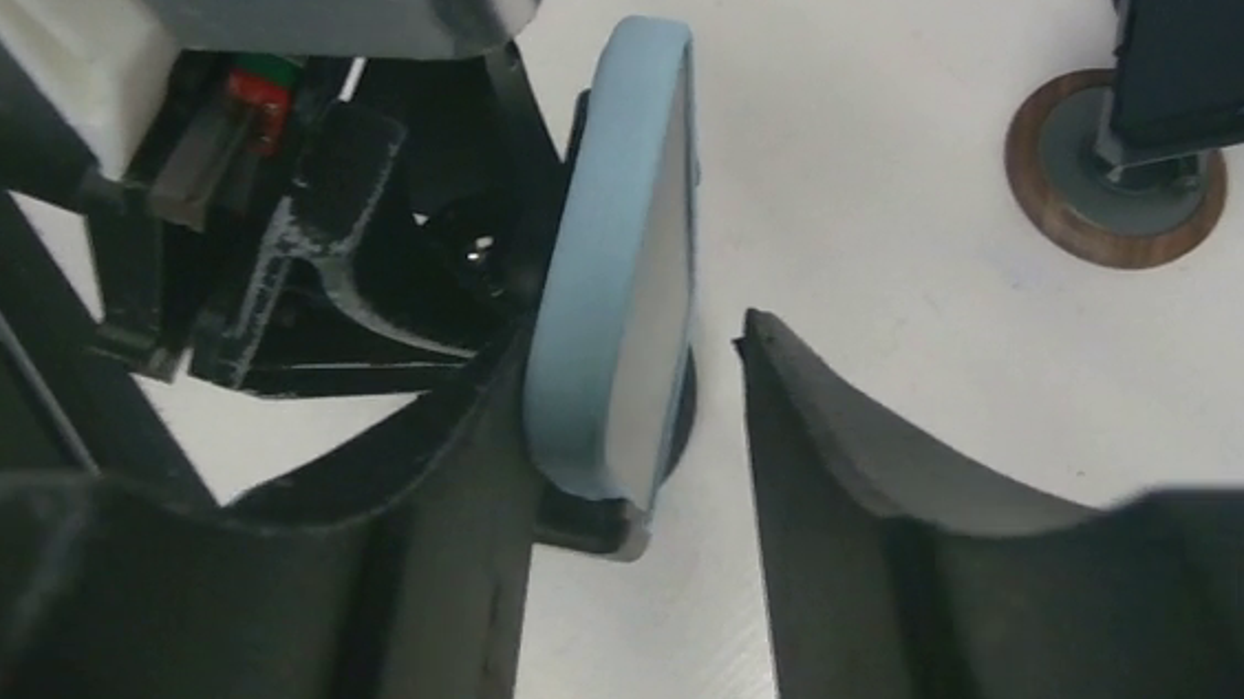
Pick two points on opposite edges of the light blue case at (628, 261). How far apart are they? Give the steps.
Real size ≈ 7.2 cm
Endpoints: (580, 494), (678, 24)
Apparent size = √((678 − 580)² + (494 − 24)²) = 480 px
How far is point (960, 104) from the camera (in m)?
0.39
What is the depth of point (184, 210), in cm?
11.5
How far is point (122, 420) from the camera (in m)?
0.35
